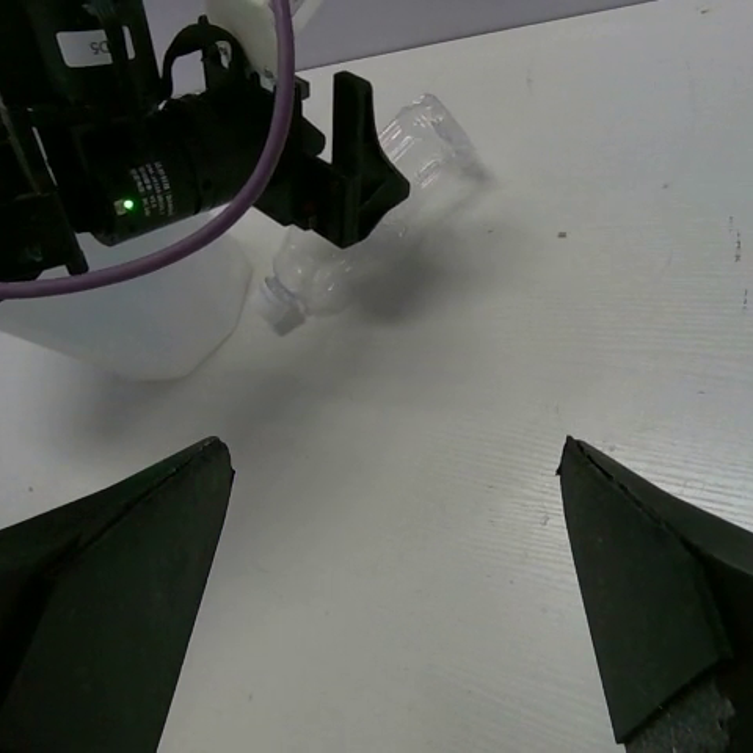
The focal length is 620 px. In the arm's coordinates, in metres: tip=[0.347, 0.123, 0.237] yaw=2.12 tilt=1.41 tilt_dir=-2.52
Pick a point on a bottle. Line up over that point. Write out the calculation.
Bottle: at (314, 281)
Spot straight below the gripper: (590, 599)
Offset right in the picture ≈ -0.189 m
Offset up in the picture ≈ 0.262 m
Picture right, in the arm's axes = (cos(yaw), sin(yaw)) = (cos(2.12), sin(2.12)) = (-0.522, 0.853)
Picture up, in the arm's axes = (-sin(yaw), cos(yaw)) = (-0.853, -0.522)
Move = offset right × picture right + offset up × picture up = -0.189 × (-0.522, 0.853) + 0.262 × (-0.853, -0.522) = (-0.125, -0.298) m
New position = tip + move = (0.347, 0.123) + (-0.125, -0.298) = (0.222, -0.175) m
Distance to move = √((-0.125)² + (-0.298)²) = 0.323 m
Already lined up (within 0.02 m)? 0.323 ≥ 0.02, so no
